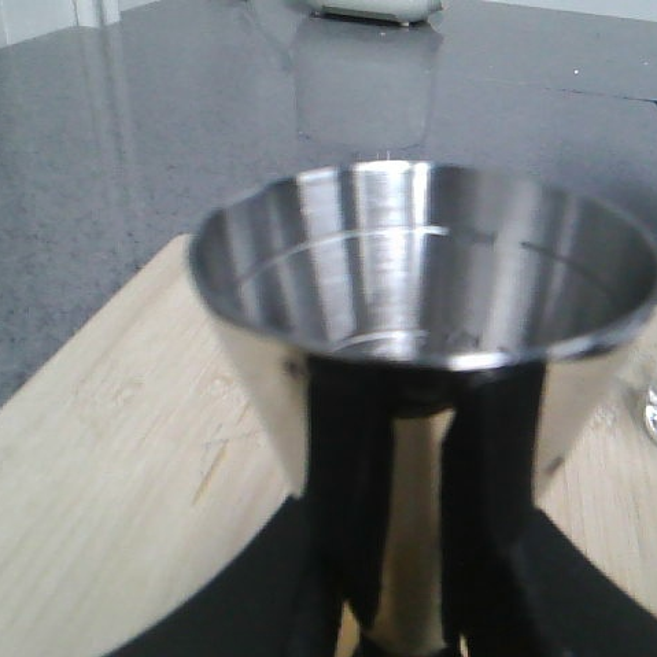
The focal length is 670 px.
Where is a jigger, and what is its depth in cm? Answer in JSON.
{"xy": [428, 323], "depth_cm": 12.1}
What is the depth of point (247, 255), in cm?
9.5
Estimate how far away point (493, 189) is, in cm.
11.2
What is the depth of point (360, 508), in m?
0.07
